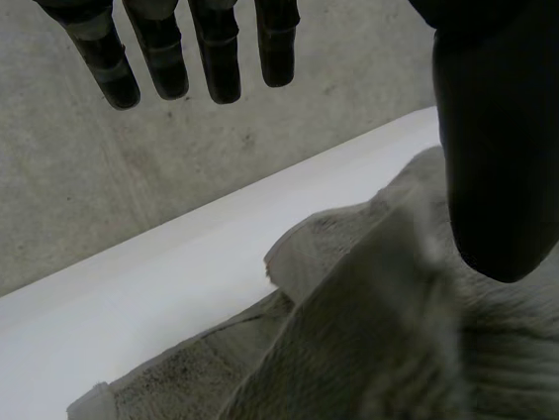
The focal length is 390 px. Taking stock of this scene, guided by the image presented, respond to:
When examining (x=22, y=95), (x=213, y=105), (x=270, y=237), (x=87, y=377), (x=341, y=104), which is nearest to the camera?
(x=87, y=377)

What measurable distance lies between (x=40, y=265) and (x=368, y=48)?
27.66 inches

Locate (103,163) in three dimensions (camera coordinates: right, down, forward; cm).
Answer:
(-25.3, -6.6, 56.1)

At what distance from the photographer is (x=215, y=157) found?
647 mm

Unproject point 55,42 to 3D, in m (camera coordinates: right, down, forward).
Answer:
(-0.297, -0.224, 0.519)

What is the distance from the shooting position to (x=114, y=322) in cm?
34.7

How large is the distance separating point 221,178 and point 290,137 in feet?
0.513

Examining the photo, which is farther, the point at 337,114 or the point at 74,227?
the point at 337,114

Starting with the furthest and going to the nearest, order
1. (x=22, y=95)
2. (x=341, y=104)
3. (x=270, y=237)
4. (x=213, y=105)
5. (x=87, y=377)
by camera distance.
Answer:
(x=341, y=104), (x=213, y=105), (x=22, y=95), (x=270, y=237), (x=87, y=377)

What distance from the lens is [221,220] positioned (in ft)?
1.741

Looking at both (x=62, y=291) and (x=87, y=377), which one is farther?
(x=62, y=291)

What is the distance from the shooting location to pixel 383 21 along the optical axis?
80.6cm

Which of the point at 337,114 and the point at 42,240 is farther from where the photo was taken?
the point at 337,114

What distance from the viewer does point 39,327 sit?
386 mm

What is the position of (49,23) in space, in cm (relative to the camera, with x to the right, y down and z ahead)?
(-30.2, -24.6, 51.3)

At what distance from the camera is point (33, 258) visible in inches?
20.76

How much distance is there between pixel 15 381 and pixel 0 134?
334 mm

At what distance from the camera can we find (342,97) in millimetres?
770

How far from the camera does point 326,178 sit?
56.7 cm

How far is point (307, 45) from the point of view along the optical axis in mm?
716

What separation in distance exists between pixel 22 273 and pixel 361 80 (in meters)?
0.676

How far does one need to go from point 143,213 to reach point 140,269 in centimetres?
17.1

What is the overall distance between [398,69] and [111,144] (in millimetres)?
609
